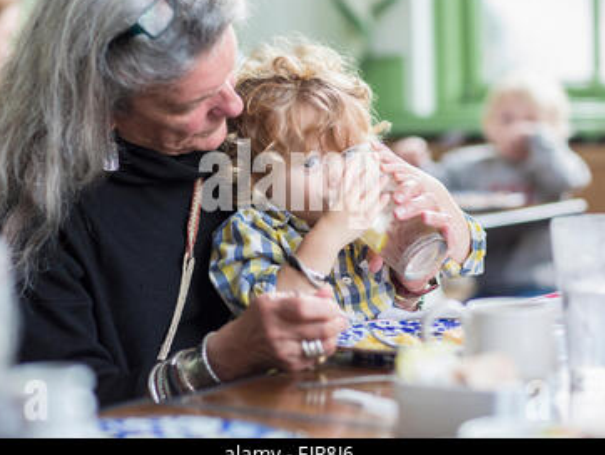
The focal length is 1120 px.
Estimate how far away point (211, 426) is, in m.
0.983
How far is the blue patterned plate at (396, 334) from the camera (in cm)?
132.6
